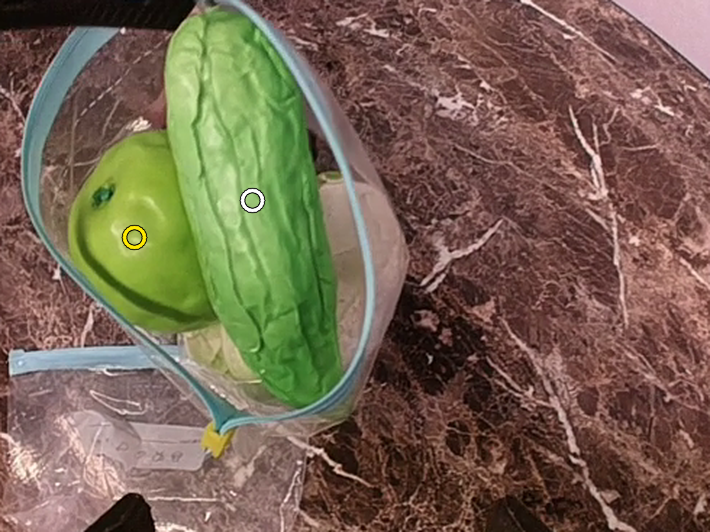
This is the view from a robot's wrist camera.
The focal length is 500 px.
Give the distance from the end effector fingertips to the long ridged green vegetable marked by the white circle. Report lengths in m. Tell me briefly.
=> Estimated at 0.082 metres.
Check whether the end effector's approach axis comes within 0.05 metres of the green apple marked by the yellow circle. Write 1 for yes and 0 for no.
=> 0
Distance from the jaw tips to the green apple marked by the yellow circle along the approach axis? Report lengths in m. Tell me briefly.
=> Something like 0.082 metres.
